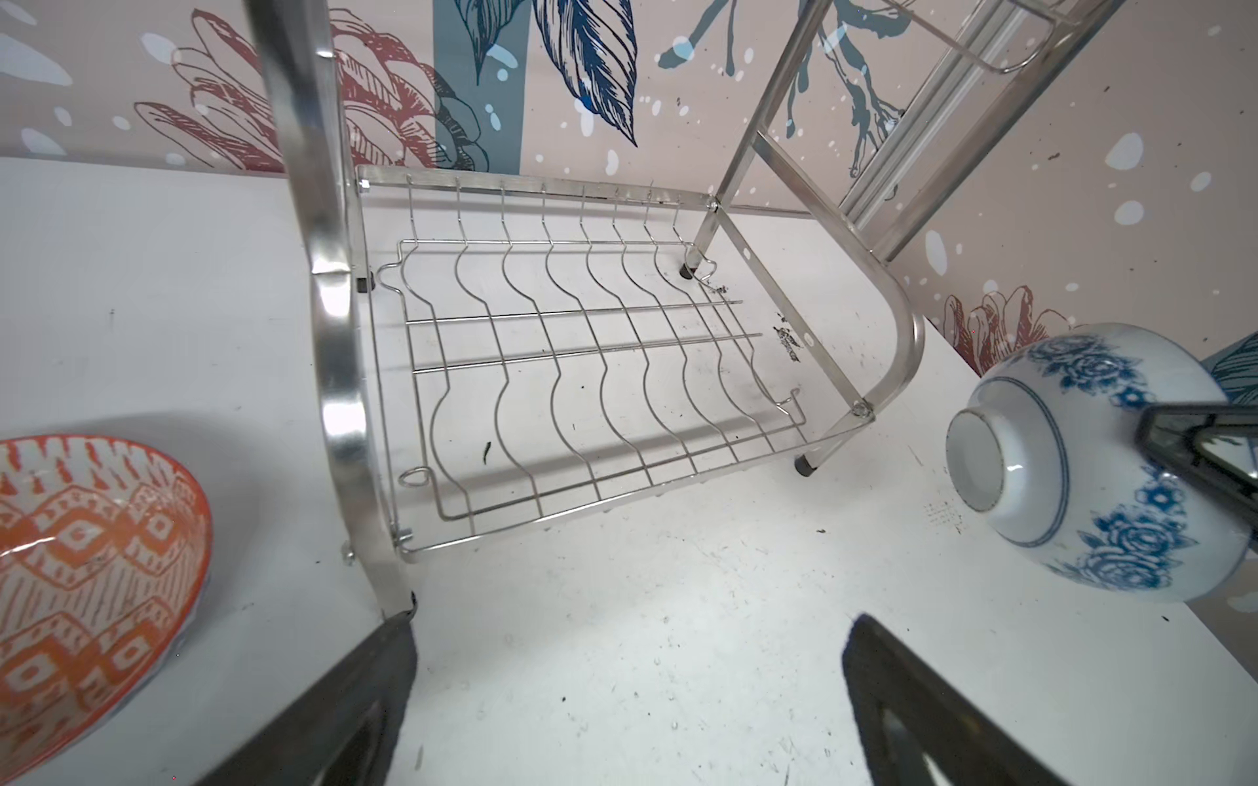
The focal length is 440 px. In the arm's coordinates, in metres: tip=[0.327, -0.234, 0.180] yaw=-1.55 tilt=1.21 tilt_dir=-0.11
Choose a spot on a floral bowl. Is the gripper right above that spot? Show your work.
Floral bowl: at (1050, 467)
Spot straight below the gripper: (512, 731)
Gap right in the image ≈ 0.187 m
Gap up in the image ≈ 0.070 m
Image right, in the arm's axes = (cos(yaw), sin(yaw)) = (cos(-1.55), sin(-1.55)) = (0.021, -1.000)
Image up, in the arm's axes = (-sin(yaw), cos(yaw)) = (1.000, 0.021)
Move = gap right * image right + gap up * image up = 0.187 * (0.021, -1.000) + 0.070 * (1.000, 0.021) = (0.074, -0.186) m
Target = tip + move = (0.327, -0.234) + (0.074, -0.186) = (0.401, -0.420) m
Distance to move = sqrt(0.074^2 + (-0.186)^2) = 0.200 m
Lined up (within 0.02 m)? 0.200 >= 0.02, so no
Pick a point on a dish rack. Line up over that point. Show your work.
Dish rack: at (583, 358)
Spot straight below the gripper: (512, 731)
Gap right in the image ≈ 0.021 m
Gap up in the image ≈ 0.234 m
Image right, in the arm's axes = (cos(yaw), sin(yaw)) = (cos(-1.55), sin(-1.55)) = (0.021, -1.000)
Image up, in the arm's axes = (-sin(yaw), cos(yaw)) = (1.000, 0.021)
Move = gap right * image right + gap up * image up = 0.021 * (0.021, -1.000) + 0.234 * (1.000, 0.021) = (0.234, -0.016) m
Target = tip + move = (0.327, -0.234) + (0.234, -0.016) = (0.561, -0.250) m
Distance to move = sqrt(0.234^2 + (-0.016)^2) = 0.235 m
Lined up before the move (within 0.02 m)? 0.235 >= 0.02, so no
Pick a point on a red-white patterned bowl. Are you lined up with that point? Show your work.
Red-white patterned bowl: at (102, 505)
Spot straight below the gripper: (512, 731)
Gap right in the image ≈ -0.193 m
Gap up in the image ≈ 0.069 m
Image right, in the arm's axes = (cos(yaw), sin(yaw)) = (cos(-1.55), sin(-1.55)) = (0.021, -1.000)
Image up, in the arm's axes = (-sin(yaw), cos(yaw)) = (1.000, 0.021)
Move = gap right * image right + gap up * image up = -0.193 * (0.021, -1.000) + 0.069 * (1.000, 0.021) = (0.065, 0.194) m
Target = tip + move = (0.327, -0.234) + (0.065, 0.194) = (0.392, -0.040) m
Distance to move = sqrt(0.065^2 + 0.194^2) = 0.205 m
Lined up (within 0.02 m)? 0.205 >= 0.02, so no
